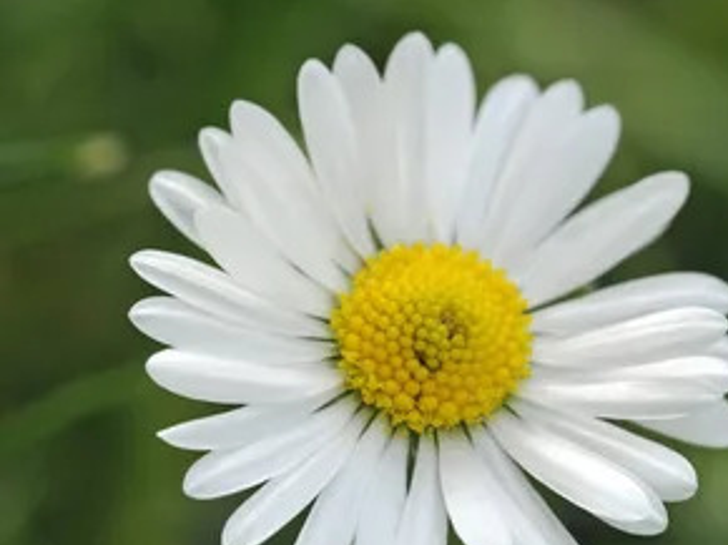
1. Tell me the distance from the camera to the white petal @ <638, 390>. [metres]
0.10
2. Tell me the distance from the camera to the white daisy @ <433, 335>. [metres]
0.10
